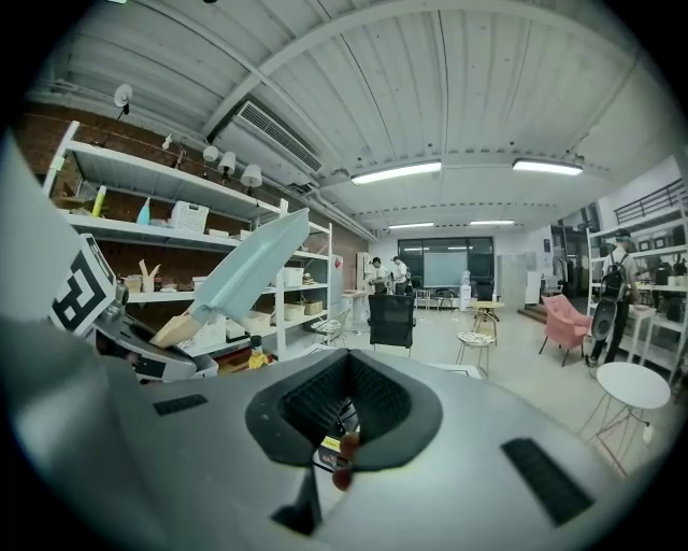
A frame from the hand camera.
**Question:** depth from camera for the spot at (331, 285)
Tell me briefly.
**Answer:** About 281 centimeters from the camera.

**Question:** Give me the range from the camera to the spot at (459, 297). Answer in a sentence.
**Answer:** It's about 475 centimeters away.

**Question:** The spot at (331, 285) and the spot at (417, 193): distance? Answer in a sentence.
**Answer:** It comes to 268 centimeters.

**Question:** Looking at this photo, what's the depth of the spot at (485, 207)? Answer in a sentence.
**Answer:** The spot at (485, 207) sits about 320 centimeters away.

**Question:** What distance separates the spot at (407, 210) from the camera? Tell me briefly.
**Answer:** 408 centimeters.

